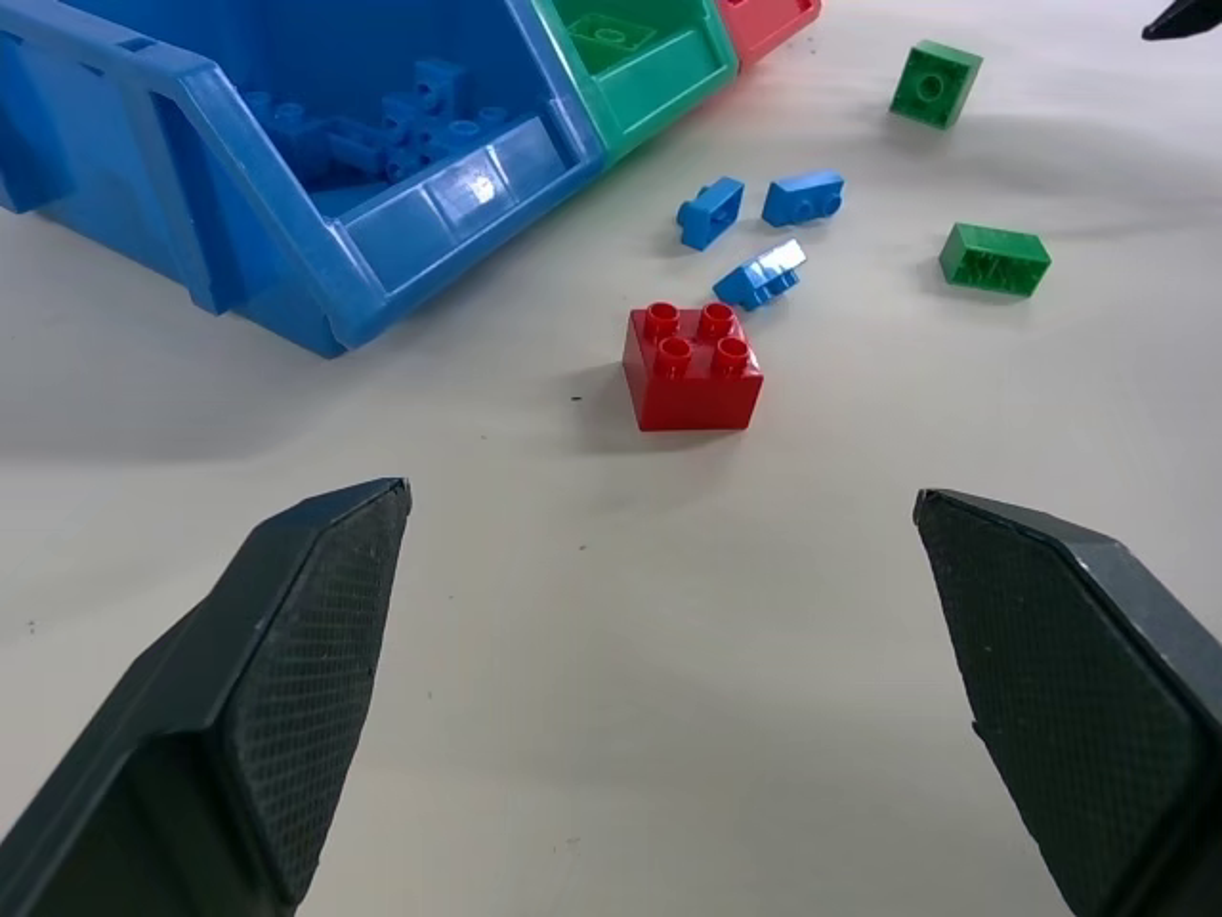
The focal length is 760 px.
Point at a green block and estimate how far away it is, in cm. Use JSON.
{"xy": [940, 75], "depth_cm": 35.5}
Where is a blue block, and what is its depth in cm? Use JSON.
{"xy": [799, 199], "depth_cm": 28.7}
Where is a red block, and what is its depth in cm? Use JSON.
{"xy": [694, 373], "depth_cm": 19.9}
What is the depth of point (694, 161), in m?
0.320
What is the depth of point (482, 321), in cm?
23.3
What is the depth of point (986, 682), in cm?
8.5
